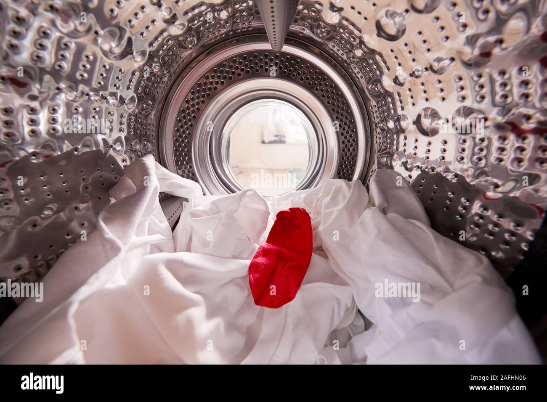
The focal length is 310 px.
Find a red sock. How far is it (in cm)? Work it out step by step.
Position in the image: (282, 259)
Edges: (264, 306), (301, 207)
Span in pixels = √((301 − 264)² + (306 − 207)²) = 106 px
Physical span ≈ 15.0 cm
Depth = focal length × physical span ÷ span in pixels = 310 × 15.0 ÷ 106 = 43.9 cm
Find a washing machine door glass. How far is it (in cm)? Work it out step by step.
Position in the image: (269, 146)
Edges: (261, 99), (278, 194)
Span in pixels = √((278 − 261)² + (194 − 99)²) = 97 px
Physical span ≈ 24.2 cm
Depth = focal length × physical span ÷ span in pixels = 310 × 24.2 ÷ 97 = 77.3 cm
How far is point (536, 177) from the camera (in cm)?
34.3
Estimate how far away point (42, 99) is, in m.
0.368
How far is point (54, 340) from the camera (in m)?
0.307
